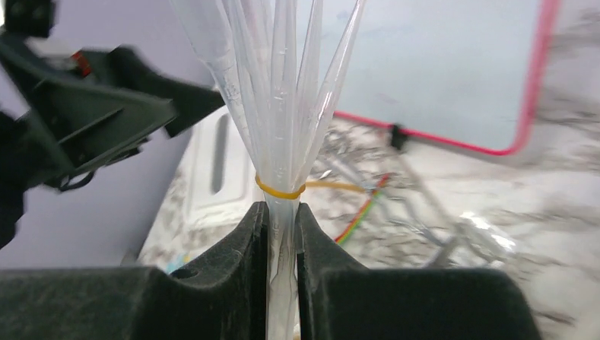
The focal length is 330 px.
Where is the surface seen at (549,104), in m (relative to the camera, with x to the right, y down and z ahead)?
(0.266, -0.070, 0.352)

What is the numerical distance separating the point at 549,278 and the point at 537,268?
1.2 cm

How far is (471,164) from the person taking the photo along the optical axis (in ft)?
1.255

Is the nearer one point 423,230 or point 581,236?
point 581,236

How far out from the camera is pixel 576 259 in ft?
0.996

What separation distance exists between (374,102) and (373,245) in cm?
18.4

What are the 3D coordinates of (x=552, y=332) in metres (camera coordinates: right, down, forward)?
(0.229, 0.147, 0.299)

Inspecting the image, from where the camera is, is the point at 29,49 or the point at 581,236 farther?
the point at 581,236

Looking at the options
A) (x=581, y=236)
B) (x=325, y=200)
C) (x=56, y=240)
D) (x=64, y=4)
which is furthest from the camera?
(x=56, y=240)

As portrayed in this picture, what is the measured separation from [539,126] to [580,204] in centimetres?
8.8

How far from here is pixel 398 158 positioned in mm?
440

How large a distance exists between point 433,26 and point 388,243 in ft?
0.823

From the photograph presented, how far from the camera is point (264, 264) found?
0.104 m

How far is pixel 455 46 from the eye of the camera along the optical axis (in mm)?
319

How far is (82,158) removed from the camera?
0.229m

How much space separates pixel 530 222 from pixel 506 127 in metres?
0.101

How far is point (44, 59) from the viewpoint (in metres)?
0.221

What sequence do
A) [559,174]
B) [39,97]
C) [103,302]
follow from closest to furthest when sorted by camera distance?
[103,302]
[39,97]
[559,174]

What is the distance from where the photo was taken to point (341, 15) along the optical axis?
0.391 metres

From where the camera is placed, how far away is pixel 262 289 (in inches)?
4.00

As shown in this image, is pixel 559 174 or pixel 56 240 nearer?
pixel 559 174

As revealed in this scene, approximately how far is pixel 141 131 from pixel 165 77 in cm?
11.3

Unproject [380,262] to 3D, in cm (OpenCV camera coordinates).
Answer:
(10.1, 11.5, 41.4)
